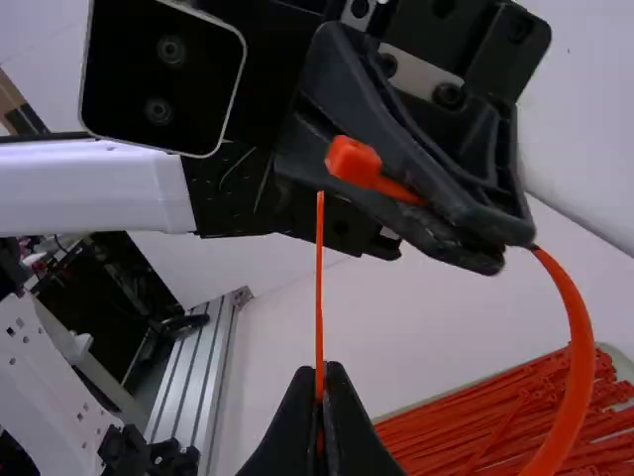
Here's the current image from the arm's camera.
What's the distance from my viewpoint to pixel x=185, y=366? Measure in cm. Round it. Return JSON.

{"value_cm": 72}

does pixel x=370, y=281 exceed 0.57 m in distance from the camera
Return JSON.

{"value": true}

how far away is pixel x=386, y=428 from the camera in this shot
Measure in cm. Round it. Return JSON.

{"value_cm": 48}

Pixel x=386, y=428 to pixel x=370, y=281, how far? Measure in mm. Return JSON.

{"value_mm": 320}

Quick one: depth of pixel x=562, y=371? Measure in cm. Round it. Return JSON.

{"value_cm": 45}

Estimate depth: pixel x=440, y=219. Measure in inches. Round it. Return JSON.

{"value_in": 3}

